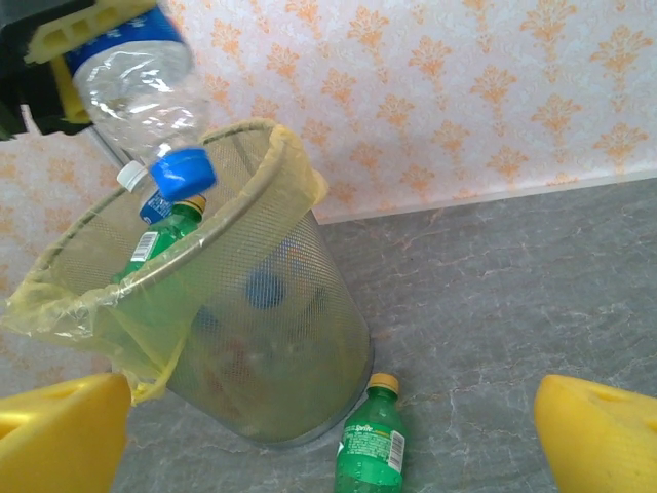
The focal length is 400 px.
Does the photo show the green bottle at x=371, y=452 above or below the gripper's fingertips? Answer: below
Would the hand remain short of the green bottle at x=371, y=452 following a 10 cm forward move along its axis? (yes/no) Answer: yes
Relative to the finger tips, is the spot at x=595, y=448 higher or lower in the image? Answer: lower
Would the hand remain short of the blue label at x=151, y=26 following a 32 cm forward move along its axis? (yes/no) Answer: no
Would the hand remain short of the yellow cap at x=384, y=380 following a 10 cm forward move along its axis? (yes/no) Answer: yes
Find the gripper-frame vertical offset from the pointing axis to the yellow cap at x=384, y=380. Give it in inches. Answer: 9 in down
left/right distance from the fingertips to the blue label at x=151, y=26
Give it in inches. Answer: 3 in left
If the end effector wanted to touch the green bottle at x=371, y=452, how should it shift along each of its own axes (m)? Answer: 0.03 m right / 0.24 m down / 0.16 m forward
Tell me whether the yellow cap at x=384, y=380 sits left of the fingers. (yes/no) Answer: no
